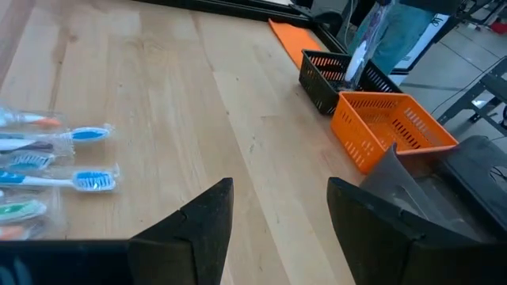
**In order to align with the toothbrush at [89, 181], should the arm translate left or right?
A. left
B. right**
A. left

**Distance of the orange bin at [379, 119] from the gripper fingertips?
A. 0.374 m
B. 0.188 m
C. 0.095 m
D. 0.741 m**
A. 0.374 m

**What's the along-axis gap between the gripper tips and the toothbrush at [89, 181]?
A. 0.087 m
B. 0.186 m**
A. 0.087 m

